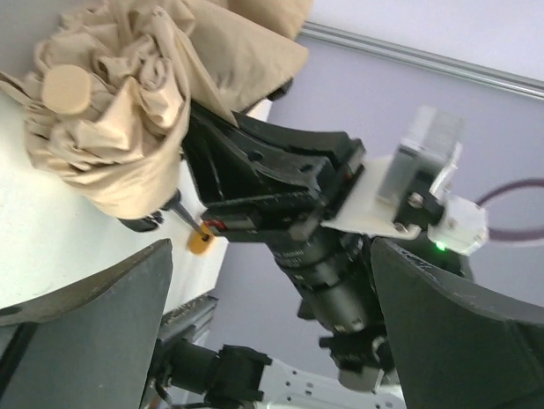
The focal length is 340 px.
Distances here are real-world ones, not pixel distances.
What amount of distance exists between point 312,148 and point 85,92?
0.119 meters

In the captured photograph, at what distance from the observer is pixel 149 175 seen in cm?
18.7

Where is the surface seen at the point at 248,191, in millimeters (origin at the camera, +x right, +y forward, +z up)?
(-15, 220, 9)

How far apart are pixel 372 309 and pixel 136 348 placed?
0.188 metres

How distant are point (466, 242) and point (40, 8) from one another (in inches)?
8.74

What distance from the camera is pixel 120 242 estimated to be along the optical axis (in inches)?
10.72

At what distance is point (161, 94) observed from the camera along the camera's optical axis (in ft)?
0.525

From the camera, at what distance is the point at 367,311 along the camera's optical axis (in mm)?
253

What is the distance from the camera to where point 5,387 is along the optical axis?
0.061 meters

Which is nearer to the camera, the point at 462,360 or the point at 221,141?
the point at 462,360

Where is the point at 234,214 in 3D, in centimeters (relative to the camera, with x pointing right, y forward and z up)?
(-2.5, 22.6, -0.6)

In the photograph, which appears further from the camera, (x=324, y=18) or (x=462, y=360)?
(x=324, y=18)

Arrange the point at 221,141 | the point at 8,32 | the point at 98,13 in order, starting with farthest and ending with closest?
the point at 221,141 → the point at 98,13 → the point at 8,32

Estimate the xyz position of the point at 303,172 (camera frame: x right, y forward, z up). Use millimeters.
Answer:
(17, 193, 18)

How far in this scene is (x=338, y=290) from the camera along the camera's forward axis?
24.2 centimetres

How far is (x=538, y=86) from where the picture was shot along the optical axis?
32.88 inches

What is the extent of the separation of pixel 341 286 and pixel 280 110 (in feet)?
2.372

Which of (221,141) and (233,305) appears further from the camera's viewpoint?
(233,305)

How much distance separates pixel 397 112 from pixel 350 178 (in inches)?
30.23

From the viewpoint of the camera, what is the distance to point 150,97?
16.0cm

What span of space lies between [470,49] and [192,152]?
2.740 feet

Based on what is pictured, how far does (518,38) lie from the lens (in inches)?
28.23

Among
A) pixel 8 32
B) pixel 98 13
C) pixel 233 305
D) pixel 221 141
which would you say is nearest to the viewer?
pixel 8 32
